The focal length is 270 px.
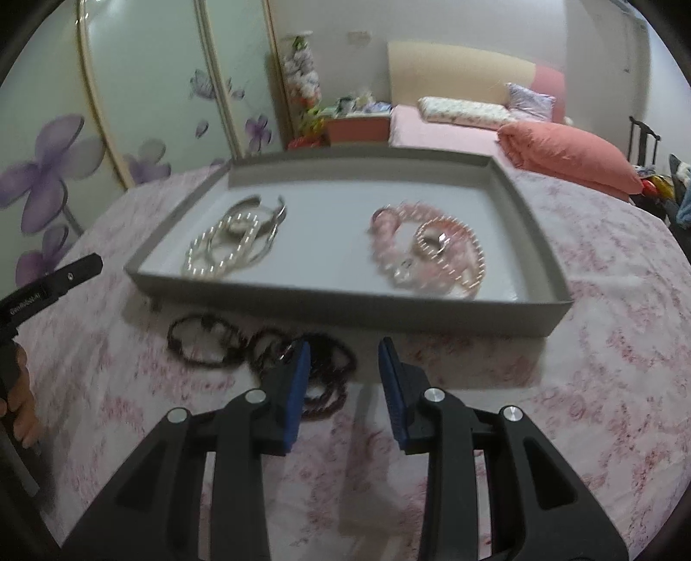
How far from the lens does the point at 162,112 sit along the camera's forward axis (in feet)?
2.599

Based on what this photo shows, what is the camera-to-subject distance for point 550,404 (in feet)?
0.336

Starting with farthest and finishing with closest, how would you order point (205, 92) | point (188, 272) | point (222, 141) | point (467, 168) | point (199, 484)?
point (222, 141), point (205, 92), point (467, 168), point (188, 272), point (199, 484)

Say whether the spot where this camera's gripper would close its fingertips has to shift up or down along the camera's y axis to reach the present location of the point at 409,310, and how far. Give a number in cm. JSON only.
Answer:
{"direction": "up", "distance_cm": 2.2}

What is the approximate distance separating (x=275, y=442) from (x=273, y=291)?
87 millimetres

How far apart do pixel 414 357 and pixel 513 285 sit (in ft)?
0.302

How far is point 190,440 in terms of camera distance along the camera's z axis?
0.057 m

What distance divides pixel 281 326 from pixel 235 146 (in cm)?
161.4

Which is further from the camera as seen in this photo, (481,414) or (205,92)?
(205,92)

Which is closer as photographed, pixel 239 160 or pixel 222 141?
pixel 239 160

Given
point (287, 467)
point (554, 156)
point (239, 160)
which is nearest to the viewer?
point (287, 467)

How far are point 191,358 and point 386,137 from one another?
6.231 feet

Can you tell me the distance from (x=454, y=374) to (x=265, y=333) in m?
0.113

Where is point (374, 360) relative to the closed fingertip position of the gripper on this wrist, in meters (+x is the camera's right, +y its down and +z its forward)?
(0.015, 0.006, 0.010)

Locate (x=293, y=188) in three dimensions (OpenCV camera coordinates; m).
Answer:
(-0.058, -0.105, 0.283)

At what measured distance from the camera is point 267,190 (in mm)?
288

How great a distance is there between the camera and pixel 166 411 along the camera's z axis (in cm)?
12.3

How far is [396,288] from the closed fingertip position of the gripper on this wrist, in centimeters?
6.1

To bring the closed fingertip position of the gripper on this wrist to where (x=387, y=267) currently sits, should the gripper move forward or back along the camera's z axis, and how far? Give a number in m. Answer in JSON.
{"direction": "forward", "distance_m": 0.054}

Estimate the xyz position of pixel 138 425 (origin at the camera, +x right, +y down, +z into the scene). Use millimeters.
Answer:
(-134, 94, 114)

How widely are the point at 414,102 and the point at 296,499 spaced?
2.216m

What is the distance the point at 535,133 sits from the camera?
2.486 feet

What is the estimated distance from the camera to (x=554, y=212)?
8.61 inches

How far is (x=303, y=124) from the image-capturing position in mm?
1825

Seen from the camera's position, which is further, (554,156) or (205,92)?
(205,92)

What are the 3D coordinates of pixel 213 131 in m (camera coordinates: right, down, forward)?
(-0.729, -0.835, 1.175)

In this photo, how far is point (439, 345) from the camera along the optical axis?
0.140 metres
